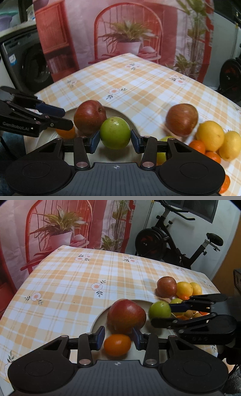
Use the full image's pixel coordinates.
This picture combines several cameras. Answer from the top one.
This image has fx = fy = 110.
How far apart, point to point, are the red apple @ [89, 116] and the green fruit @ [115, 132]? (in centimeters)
6.6 centimeters
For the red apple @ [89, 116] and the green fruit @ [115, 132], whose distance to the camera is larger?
I think the red apple.
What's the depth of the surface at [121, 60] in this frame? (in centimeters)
I'd estimate 50.0 centimeters.
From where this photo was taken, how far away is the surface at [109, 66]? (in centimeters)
Somewhere near 46.0 centimeters.
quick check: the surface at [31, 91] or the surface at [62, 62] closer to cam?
The surface at [62, 62] is nearer the lens.
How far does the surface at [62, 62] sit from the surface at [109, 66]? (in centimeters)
It's about 35.1 centimeters.
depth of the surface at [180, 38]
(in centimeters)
Roughly 55.5 centimeters from the viewpoint.
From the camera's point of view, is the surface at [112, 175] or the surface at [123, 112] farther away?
The surface at [123, 112] is further away.
